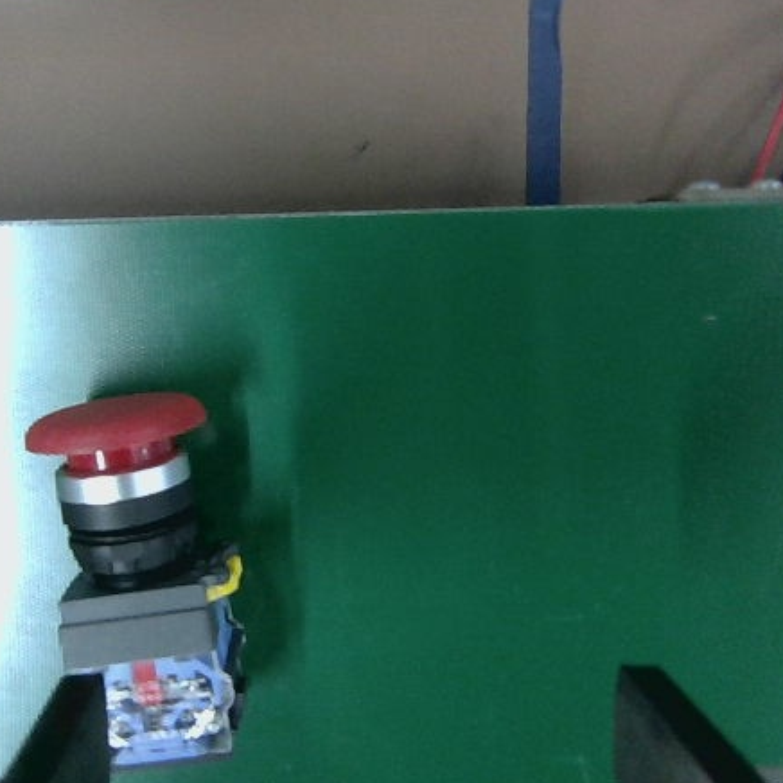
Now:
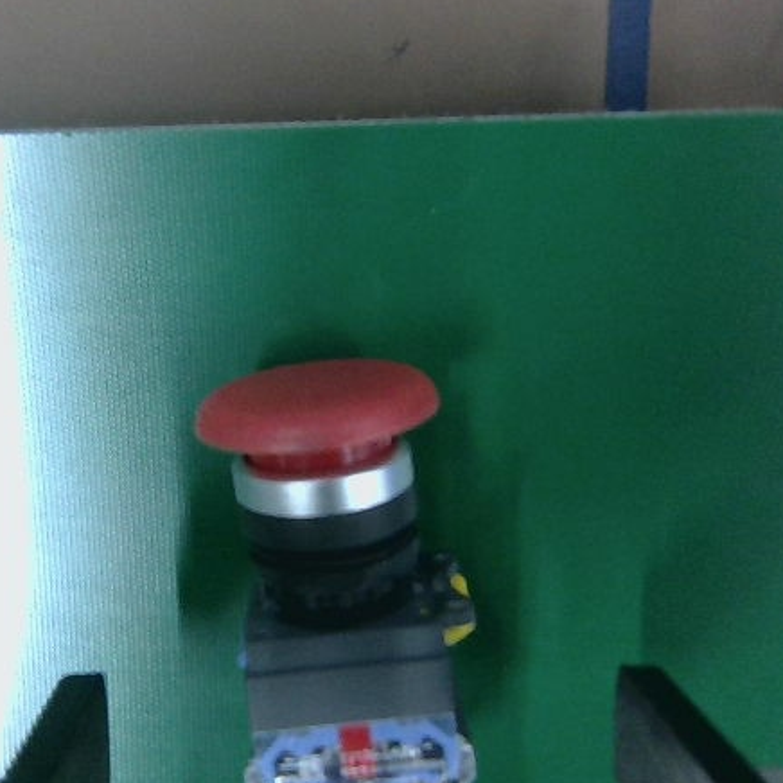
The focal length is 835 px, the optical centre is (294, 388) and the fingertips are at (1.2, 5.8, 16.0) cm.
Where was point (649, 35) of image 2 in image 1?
[560, 138]
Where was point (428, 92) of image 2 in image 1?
[384, 180]
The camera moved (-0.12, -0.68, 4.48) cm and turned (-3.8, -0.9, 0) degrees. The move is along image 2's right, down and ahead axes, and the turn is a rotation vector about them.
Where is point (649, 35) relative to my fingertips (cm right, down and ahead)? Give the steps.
In image 1: (560, 138)
Lens distortion: small
Corrected for the turn = (560, 138) rotated by (3.8, 0.9, 0) degrees = (581, 75)
Disparity in x = 581 - 649 = -68 px
Pixels from centre = 581 - 294 = 287 px
Depth = (focal length * move right - pixels from centre * move ahead) / disparity = (835 * (-0.12) - 287 * 4.48) / (-68) = (-100.2 - 1285.76) / (-68) = -1385.96 / (-68) = 20.4 cm
Right of the camera = (x - centre x) * depth / focal length = (649 - 294) * 20.4 / 835 = 8.7 cm
Down from the camera = (y - centre y) * depth / focal length = (35 - 388) * 20.4 / 835 = -8.6 cm
Offset = (right, down, depth) - fingertips = (8.7, -8.6, 20.4) - (1.2, 5.8, 16.0) = (7.5, -14.4, 4.4) cm
Between the fingers? no
